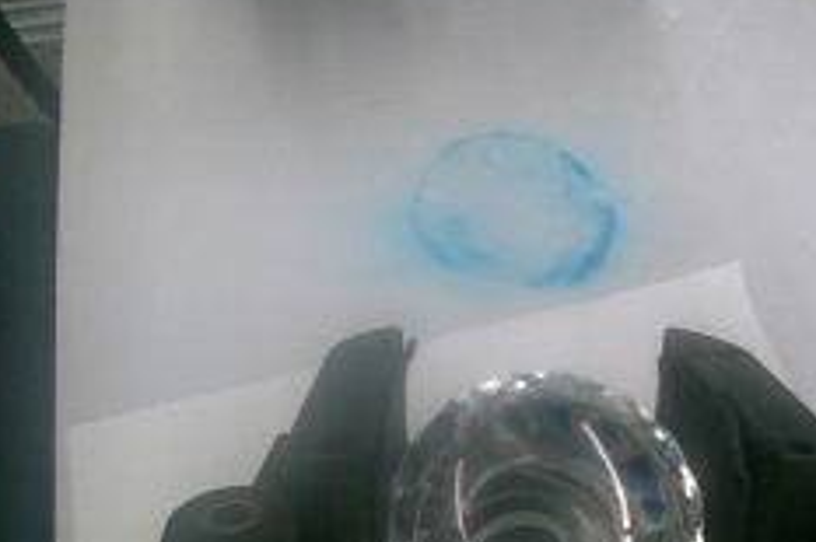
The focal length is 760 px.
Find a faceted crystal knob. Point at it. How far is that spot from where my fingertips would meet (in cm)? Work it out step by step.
Where the fingertips would meet: pixel (531, 414), depth: about 11.2 cm
Faceted crystal knob: pixel (548, 515), depth: about 8.0 cm
Forward = object depth - fingertip depth = 8.0 - 11.2 = -3.2 cm
Right of the fingertips: about -0.1 cm
Down from the fingertips: about 0.9 cm
Distance = sqrt(forward^2 + right^2 + down^2) = sqrt((-3.2)^2 + (-0.1)^2 + 0.9^2) = 3.3 cm
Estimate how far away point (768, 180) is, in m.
0.189
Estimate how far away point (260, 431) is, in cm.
15.5
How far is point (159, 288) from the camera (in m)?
0.169
